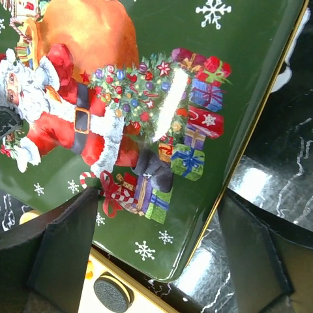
From the fingertips, the distance to the black cookie at pixel column 109, row 294 comes to 18.0 cm.
